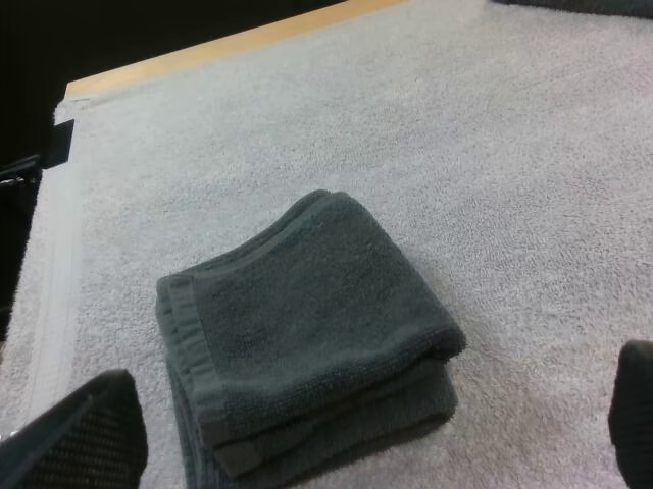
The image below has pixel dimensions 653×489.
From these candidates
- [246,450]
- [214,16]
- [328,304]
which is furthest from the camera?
[214,16]

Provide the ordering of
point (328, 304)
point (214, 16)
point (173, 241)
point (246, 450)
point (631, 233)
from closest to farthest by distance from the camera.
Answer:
point (246, 450) → point (328, 304) → point (631, 233) → point (173, 241) → point (214, 16)

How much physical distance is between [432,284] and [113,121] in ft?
1.264

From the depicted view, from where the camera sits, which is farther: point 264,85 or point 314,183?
point 264,85

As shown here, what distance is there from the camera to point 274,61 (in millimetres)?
629

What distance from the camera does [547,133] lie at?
1.553ft

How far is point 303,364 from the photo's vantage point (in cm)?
31.4

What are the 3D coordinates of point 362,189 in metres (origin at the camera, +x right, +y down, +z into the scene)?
(0.018, -0.050, 0.475)

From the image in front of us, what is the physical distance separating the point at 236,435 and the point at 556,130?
33.4cm

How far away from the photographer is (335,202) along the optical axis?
0.381m

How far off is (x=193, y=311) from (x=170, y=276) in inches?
1.48

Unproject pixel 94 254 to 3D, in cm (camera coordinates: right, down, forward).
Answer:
(-19.2, -0.1, 49.1)

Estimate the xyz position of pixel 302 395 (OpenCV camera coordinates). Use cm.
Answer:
(-1.7, 6.7, 29.5)

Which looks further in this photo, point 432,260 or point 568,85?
point 568,85

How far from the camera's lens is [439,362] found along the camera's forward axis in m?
0.305

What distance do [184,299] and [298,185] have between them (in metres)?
0.157

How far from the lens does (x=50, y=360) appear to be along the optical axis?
42.6cm

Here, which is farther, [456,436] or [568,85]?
[568,85]

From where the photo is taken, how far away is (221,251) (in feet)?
1.519

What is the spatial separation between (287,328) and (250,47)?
0.416 metres

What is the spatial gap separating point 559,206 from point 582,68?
0.161 metres

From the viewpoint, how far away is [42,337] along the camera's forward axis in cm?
44.3

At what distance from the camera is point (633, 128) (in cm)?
45.8
